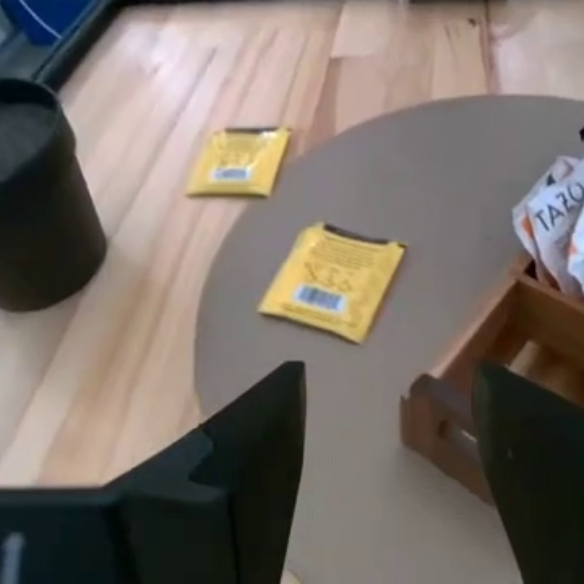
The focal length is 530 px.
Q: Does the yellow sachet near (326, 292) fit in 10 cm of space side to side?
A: Yes.
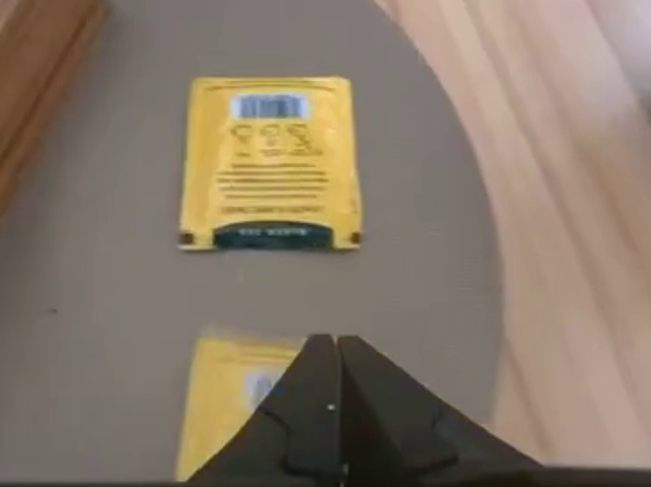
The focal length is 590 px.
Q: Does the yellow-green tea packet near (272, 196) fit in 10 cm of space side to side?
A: Yes.
